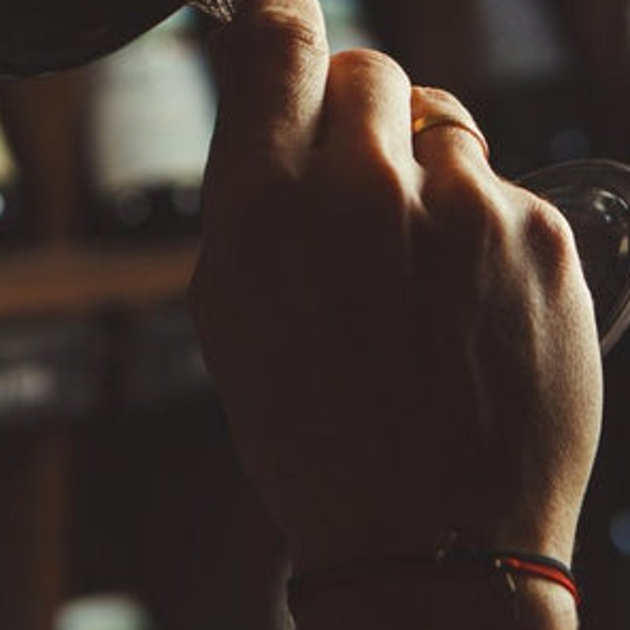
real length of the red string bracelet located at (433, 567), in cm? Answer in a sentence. It's about 5.7cm long.
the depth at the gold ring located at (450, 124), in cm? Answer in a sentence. It's 69.0cm away.
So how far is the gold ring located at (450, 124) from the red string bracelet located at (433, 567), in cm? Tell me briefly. About 9.9cm, straight-line.
